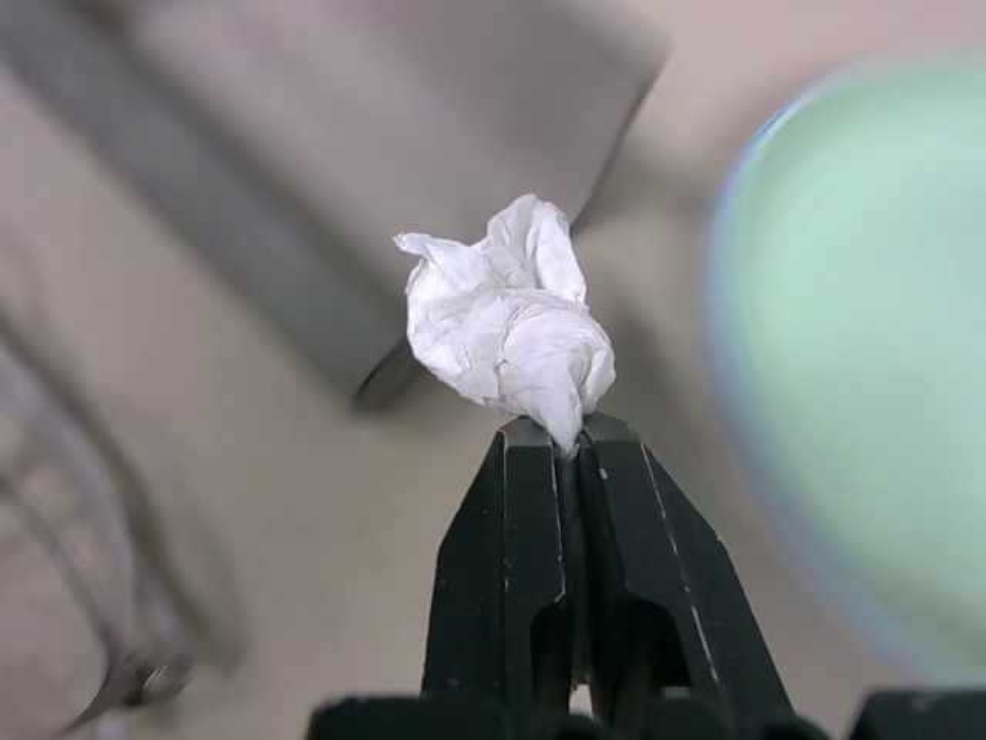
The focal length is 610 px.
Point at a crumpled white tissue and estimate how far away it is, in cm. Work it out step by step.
Position in the image: (509, 326)
Edges: (421, 363), (589, 310)
Apparent span = √((589 - 421)² + (363 - 310)²) = 176 px
Real span ≈ 3.0 cm
Distance = focal length · real span / apparent span = 610 · 3.0 / 176 = 10.4 cm
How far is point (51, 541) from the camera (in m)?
0.139
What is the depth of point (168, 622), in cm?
13.6
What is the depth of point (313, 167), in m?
0.183
